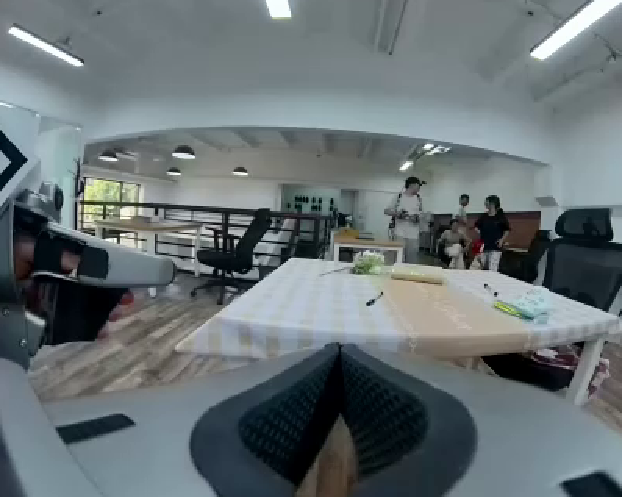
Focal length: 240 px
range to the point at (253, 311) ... 0.6 m
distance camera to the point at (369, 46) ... 2.7 m
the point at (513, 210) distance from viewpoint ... 3.6 m
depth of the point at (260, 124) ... 3.1 m
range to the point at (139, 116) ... 3.2 m
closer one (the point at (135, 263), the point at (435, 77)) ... The point at (135, 263)
